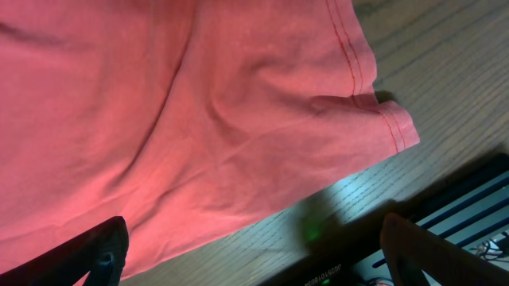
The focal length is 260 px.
> Q: lateral offset of the red cloth at (x=184, y=119) from the end effector's fingertips. No need to be exact. Write numbers in words.
left by sixty-one millimetres
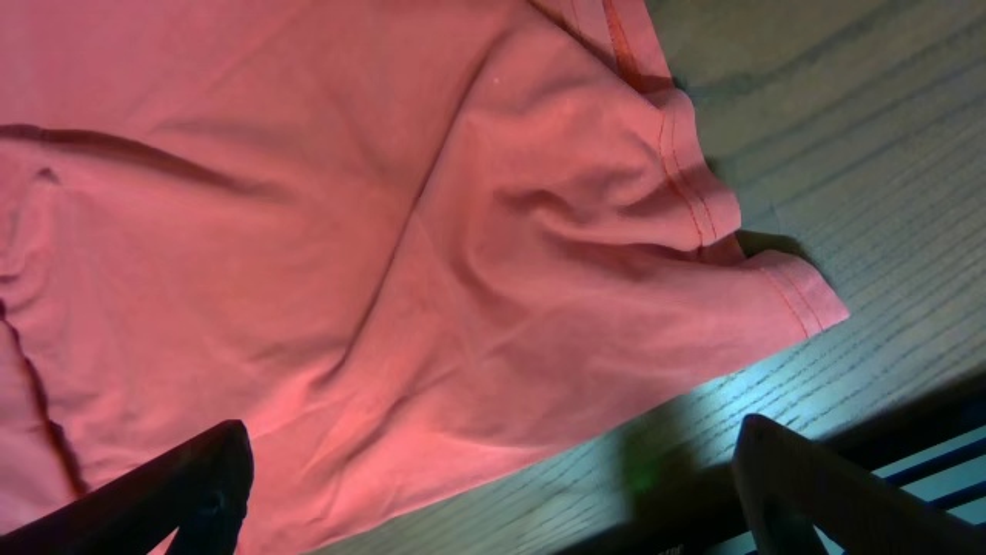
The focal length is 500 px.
> Q: lateral offset of the cloth at (x=372, y=213) from the end effector's fingertips. No need to be exact. Write numbers in words.
left by sixty-four millimetres
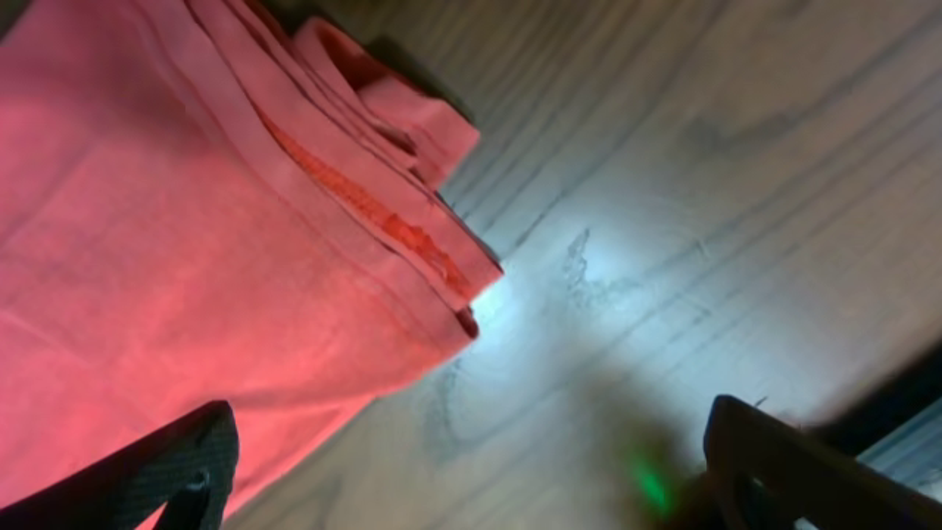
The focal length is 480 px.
> Q: lateral offset of the red cloth at (x=243, y=264) from the end effector's fingertips. No need to be exact. Write numbers in words.
left by seventy-nine millimetres
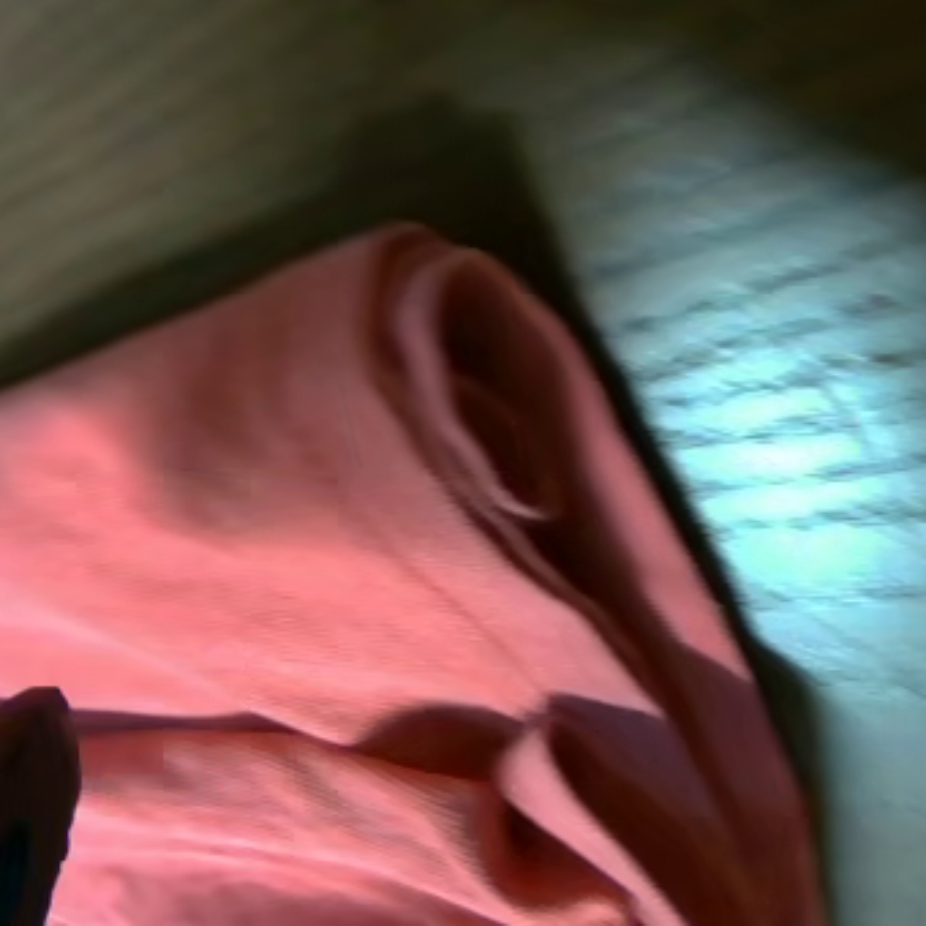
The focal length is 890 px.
> Q: lateral offset of the red cloth at (x=298, y=532) from the end effector's fingertips. No need to be exact. Write numbers in words.
left by twenty-six millimetres
